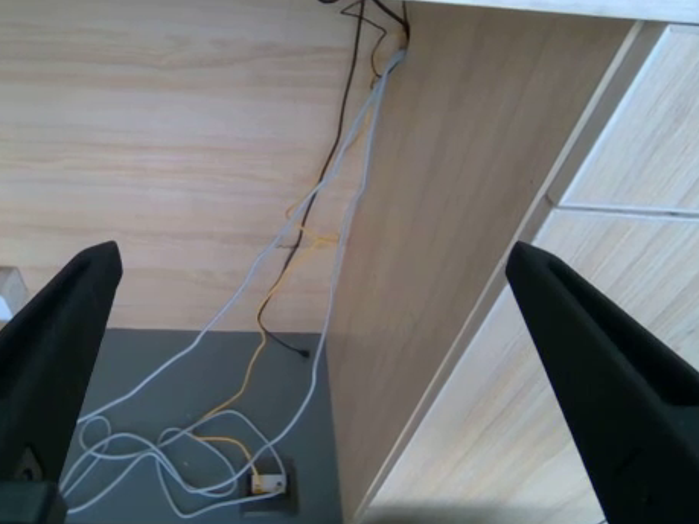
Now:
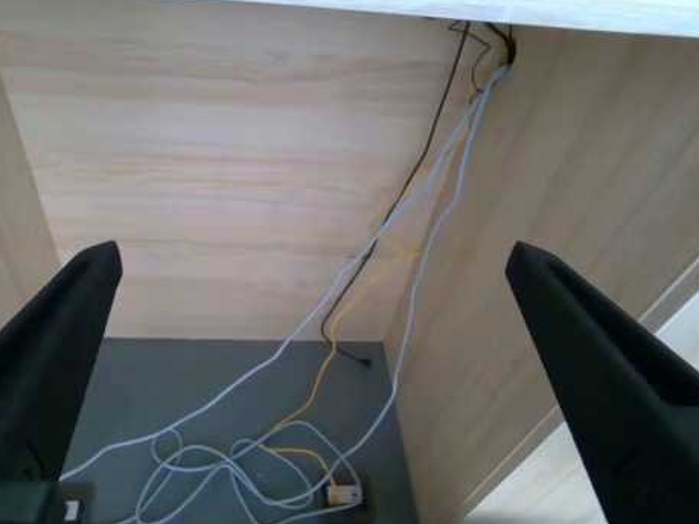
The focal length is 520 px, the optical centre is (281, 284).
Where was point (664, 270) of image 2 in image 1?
[495, 249]
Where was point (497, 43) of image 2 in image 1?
[394, 28]
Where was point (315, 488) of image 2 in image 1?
[237, 476]
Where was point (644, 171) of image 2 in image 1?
[485, 150]
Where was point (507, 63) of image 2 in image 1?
[404, 48]
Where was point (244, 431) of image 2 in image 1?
[174, 420]
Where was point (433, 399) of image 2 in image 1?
[352, 389]
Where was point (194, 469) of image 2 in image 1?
[119, 457]
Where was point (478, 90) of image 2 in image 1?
[378, 76]
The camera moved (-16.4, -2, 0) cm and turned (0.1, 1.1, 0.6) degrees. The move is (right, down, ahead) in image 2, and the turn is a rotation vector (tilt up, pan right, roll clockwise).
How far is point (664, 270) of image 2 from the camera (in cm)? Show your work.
Same point in image 1: (495, 249)
Lens distortion: small
With the camera's turn undone = (495, 249) rotated by (-0.1, -1.1, -0.6) degrees = (483, 248)
Shift in x = 483 - 664 = -181 px
Pixels from centre = 483 - 281 = 202 px
Depth = (focal length × move right - pixels from centre × move ahead) / shift = (520 × (-16.4) - 202 × 0) / (-181) = (-8528 - 0) / (-181) = -8528 / (-181) = 47.1 cm
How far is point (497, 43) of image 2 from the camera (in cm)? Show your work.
Same point in image 1: (394, 28)
Lens distortion: small
With the camera's turn undone = (394, 28) rotated by (-0.1, -1.1, -0.6) degrees = (381, 29)
Shift in x = 381 - 497 = -116 px
Pixels from centre = 381 - 281 = 100 px
Depth = (focal length × move right - pixels from centre × move ahead) / shift = (520 × (-16.4) - 100 × 0) / (-116) = (-8528 - 0) / (-116) = -8528 / (-116) = 73.5 cm
